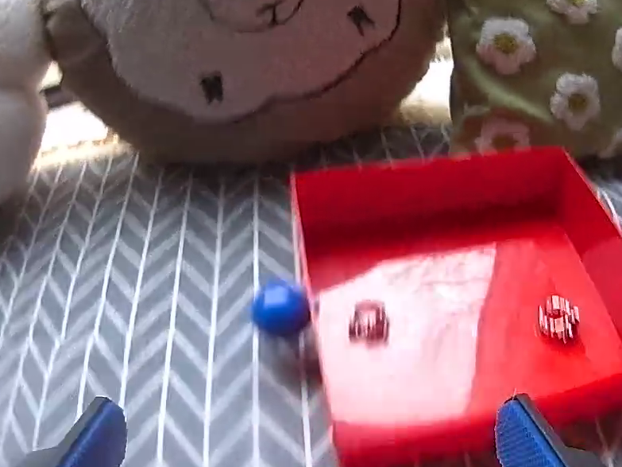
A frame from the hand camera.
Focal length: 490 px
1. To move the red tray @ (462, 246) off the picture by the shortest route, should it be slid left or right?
Right
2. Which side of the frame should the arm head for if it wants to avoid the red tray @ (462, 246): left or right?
Left
